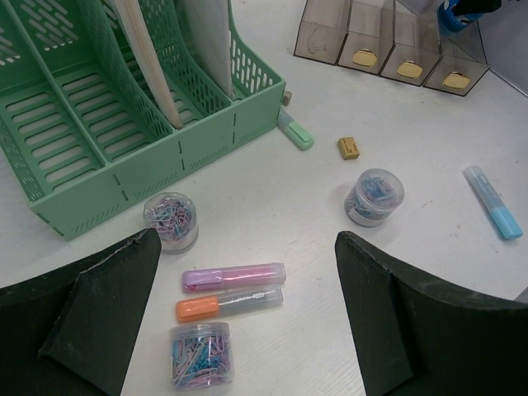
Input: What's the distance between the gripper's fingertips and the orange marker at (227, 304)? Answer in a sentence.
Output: From the fingertips, the distance to the orange marker at (227, 304) comes to 22.6 cm.
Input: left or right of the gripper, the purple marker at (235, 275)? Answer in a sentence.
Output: Compared with the jaws, the purple marker at (235, 275) is off to the left.
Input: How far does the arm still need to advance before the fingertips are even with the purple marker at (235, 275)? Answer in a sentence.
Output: The approach-axis offset between the TCP and the purple marker at (235, 275) is 8.6 cm.
